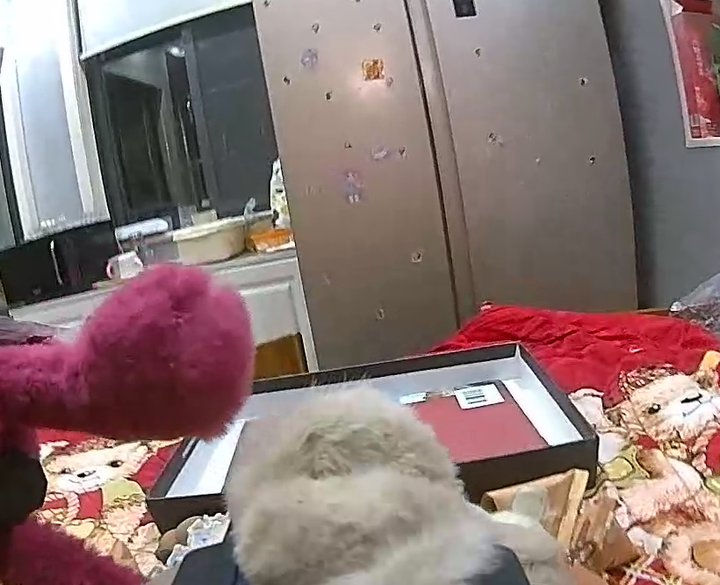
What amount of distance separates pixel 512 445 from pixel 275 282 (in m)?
1.523

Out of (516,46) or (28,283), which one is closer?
(516,46)

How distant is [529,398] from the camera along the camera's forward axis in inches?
18.40

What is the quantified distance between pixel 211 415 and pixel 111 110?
8.441ft

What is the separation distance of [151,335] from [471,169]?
1284 millimetres

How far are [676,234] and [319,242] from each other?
0.913 m

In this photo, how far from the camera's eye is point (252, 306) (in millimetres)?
1877

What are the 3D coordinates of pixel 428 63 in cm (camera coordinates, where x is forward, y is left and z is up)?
(127.7, -17.1, 58.3)

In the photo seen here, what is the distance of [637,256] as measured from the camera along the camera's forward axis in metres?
1.403

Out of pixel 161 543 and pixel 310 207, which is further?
pixel 310 207

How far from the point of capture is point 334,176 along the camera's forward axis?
1356mm

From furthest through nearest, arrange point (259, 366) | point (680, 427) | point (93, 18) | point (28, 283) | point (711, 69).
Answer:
point (93, 18)
point (28, 283)
point (711, 69)
point (259, 366)
point (680, 427)

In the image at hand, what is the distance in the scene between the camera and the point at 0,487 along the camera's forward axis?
0.392 ft

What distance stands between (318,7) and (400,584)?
56.41 inches

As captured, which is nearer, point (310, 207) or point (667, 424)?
point (667, 424)

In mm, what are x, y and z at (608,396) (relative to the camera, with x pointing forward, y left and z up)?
(448, -227, -89)

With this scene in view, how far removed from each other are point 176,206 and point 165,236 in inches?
9.57

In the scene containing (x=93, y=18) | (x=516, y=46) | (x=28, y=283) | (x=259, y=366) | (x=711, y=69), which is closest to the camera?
(x=259, y=366)

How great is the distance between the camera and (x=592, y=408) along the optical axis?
43.3cm

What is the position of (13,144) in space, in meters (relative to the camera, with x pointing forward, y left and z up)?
(2.145, 1.643, 0.765)

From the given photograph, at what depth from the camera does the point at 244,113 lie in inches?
86.36

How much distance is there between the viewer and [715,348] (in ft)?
1.520

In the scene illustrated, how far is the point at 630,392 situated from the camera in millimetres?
434
